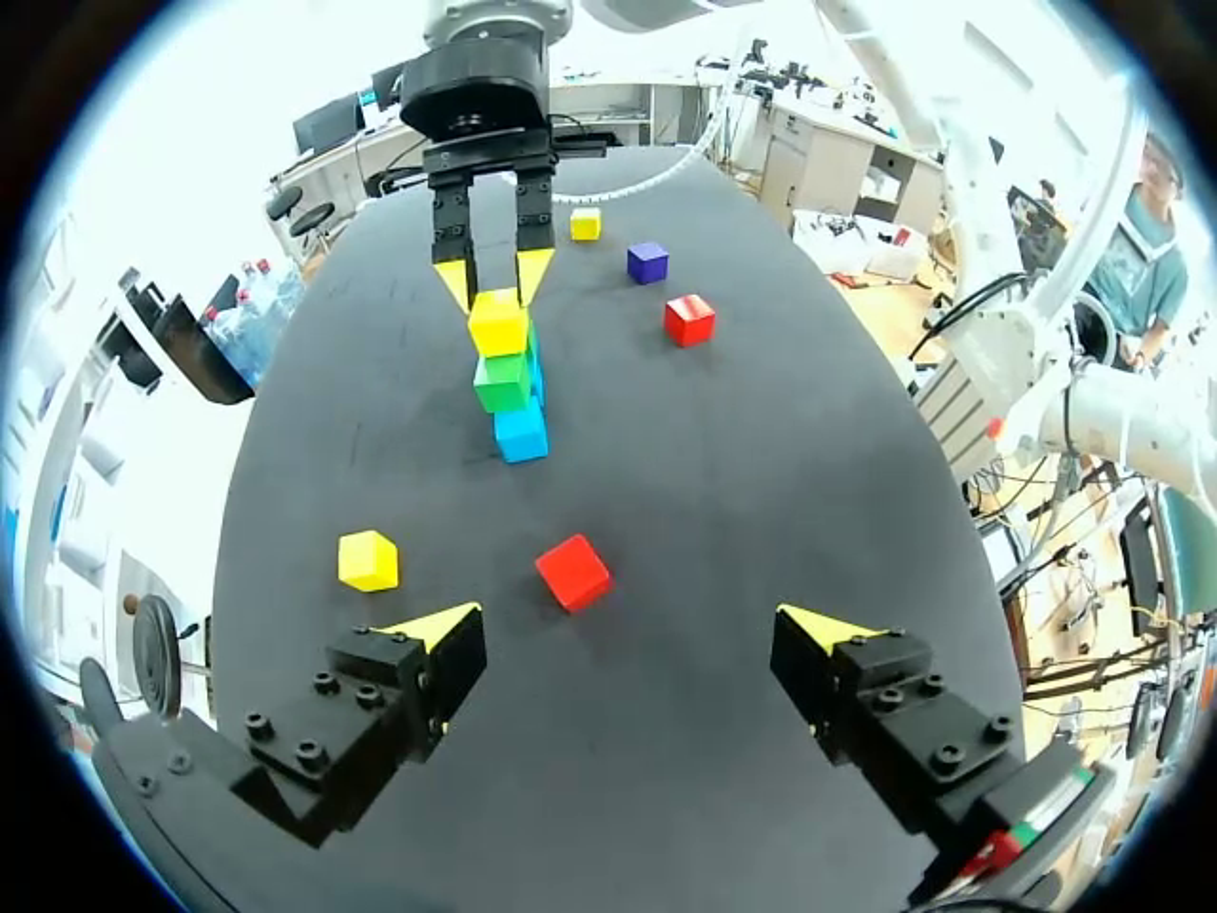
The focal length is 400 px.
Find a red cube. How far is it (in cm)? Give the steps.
Pixel: (573, 569)
Edges: (556, 546), (592, 599)
Span in the image = √((592 - 556)² + (599 - 546)²) = 64 px
Actual span ≈ 3.5 cm
Depth = focal length · actual span / span in the image = 400 · 3.5 / 64 = 21.9 cm
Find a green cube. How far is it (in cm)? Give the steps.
Pixel: (501, 381)
Edges: (498, 355), (506, 410)
Span in the image = √((506 - 498)² + (410 - 355)²) = 56 px
Actual span ≈ 3.5 cm
Depth = focal length · actual span / span in the image = 400 · 3.5 / 56 = 25.0 cm
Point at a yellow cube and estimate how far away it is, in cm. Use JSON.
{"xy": [366, 552], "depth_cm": 20.5}
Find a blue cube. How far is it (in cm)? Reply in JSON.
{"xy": [649, 257], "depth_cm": 34.4}
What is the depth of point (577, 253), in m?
0.399
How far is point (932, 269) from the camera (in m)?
1.874
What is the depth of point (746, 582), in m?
0.230
